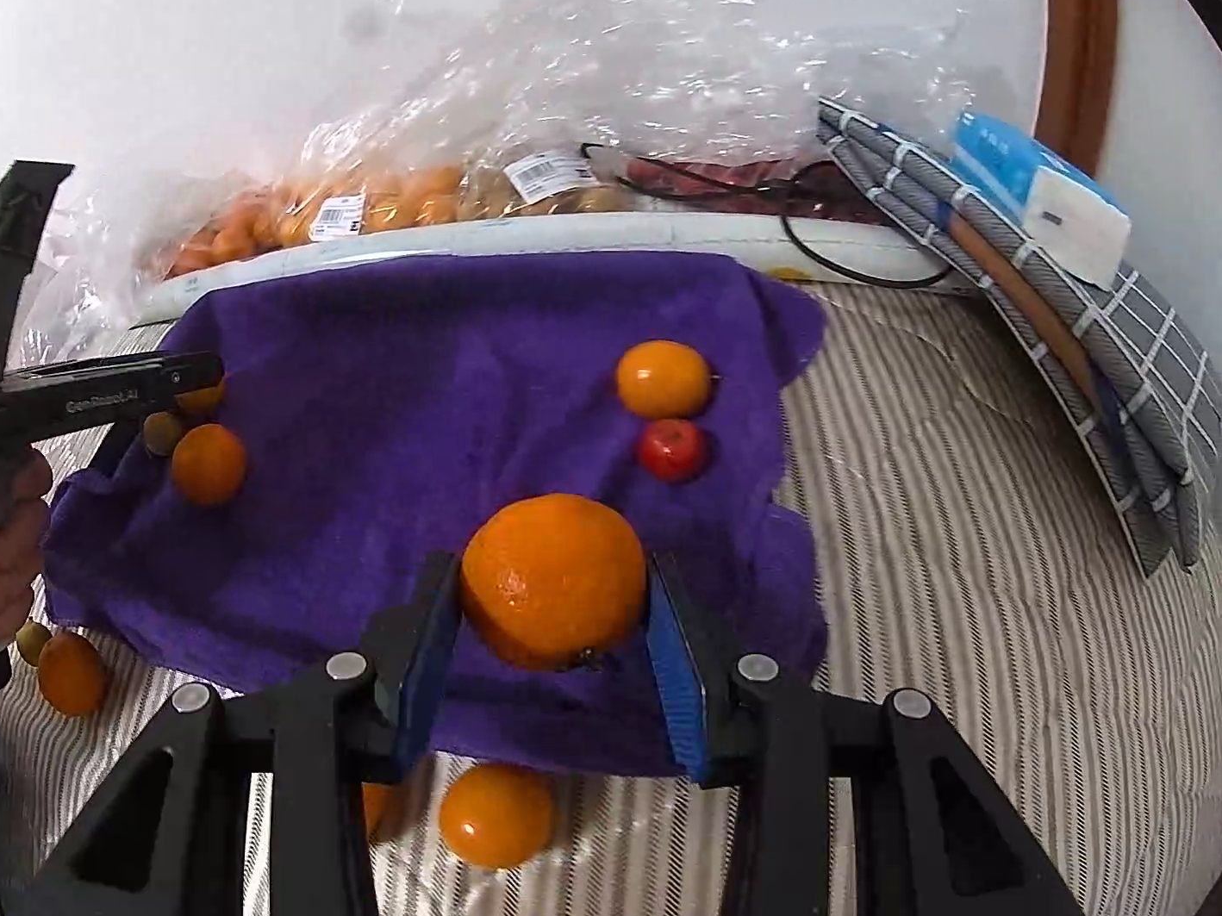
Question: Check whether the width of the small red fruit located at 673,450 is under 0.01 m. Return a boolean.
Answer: False

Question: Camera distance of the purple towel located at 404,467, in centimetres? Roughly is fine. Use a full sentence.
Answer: The distance between the lens and the purple towel located at 404,467 is 22 cm.

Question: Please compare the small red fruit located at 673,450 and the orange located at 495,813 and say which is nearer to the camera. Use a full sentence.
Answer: Of the two, the small red fruit located at 673,450 and the orange located at 495,813, the one nearest the camera is the orange.

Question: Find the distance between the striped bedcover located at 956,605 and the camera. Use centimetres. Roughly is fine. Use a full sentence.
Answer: The depth of the striped bedcover located at 956,605 is 14 cm.

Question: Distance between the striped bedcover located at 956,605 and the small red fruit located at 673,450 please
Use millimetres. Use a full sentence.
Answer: Measured point to point, the striped bedcover located at 956,605 and the small red fruit located at 673,450 are 125 mm apart.

